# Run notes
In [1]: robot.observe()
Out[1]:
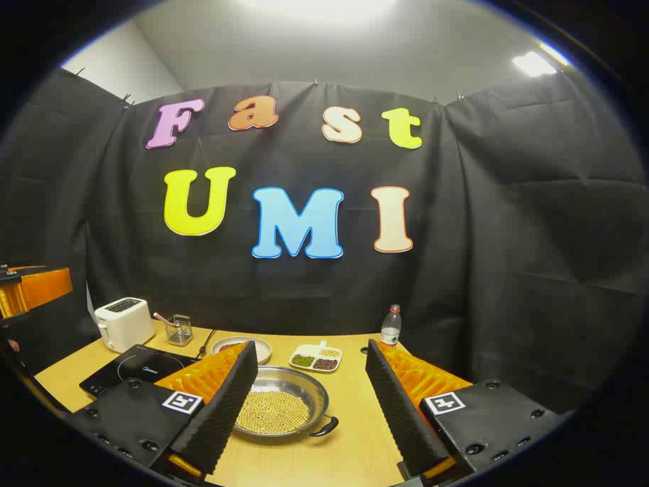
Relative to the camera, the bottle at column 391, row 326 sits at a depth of 25.5 inches.
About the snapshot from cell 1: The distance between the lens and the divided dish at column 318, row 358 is 25.4 inches.
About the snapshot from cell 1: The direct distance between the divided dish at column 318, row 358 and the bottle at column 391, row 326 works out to 10.2 inches.
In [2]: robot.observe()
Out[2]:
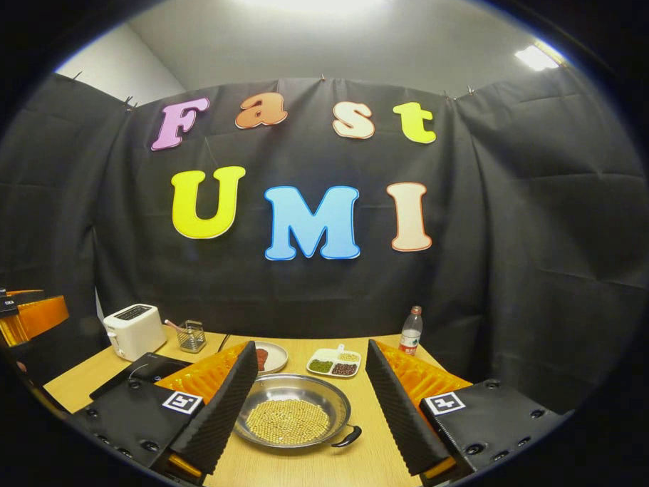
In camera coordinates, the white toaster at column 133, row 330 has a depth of 18.1 inches.
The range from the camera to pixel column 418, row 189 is 32.0 inches.
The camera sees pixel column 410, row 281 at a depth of 32.6 inches.
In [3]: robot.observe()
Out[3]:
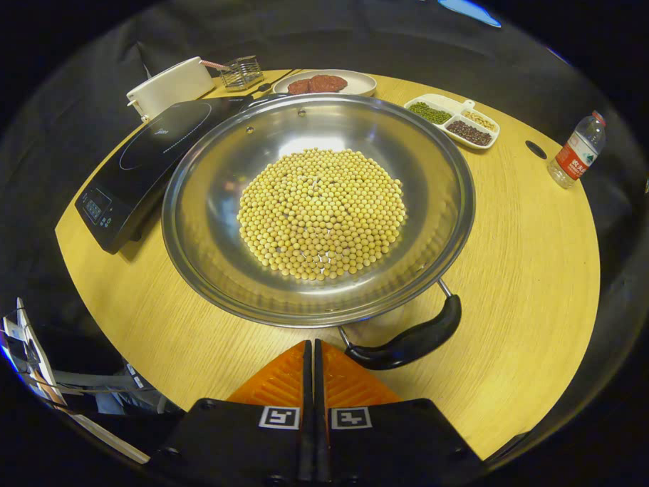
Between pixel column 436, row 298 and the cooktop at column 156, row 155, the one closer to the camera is pixel column 436, row 298.
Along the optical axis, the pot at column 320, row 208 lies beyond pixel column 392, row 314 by 1.4 inches.
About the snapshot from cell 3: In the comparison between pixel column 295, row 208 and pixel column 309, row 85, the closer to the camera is pixel column 295, row 208.
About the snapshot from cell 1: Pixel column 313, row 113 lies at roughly 32.6 inches from the camera.
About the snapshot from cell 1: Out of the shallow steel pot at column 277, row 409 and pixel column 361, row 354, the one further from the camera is pixel column 361, row 354.
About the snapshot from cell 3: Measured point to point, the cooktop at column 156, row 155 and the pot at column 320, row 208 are 10.4 inches apart.
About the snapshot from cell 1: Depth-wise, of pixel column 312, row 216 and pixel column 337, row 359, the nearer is pixel column 337, row 359.
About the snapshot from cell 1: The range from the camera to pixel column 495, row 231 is 28.2 inches.
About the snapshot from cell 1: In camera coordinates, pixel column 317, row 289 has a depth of 33.3 inches.
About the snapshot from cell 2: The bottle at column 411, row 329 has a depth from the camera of 24.0 inches.
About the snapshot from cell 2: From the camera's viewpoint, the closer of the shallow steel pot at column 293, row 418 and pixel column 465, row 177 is the shallow steel pot at column 293, row 418.
